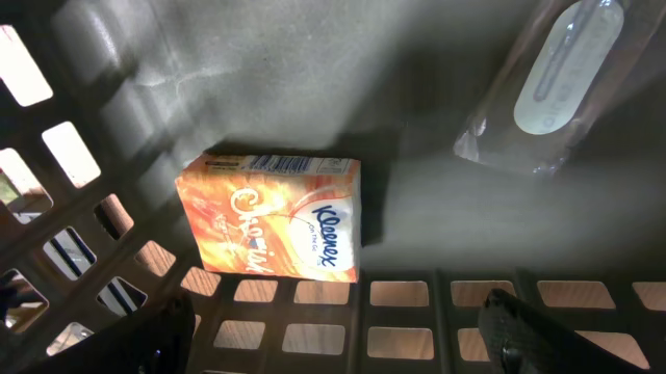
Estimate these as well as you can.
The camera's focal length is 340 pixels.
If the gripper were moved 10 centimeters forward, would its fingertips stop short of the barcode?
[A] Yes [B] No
B
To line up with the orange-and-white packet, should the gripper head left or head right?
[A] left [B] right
A
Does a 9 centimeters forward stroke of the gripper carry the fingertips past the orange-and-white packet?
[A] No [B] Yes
B
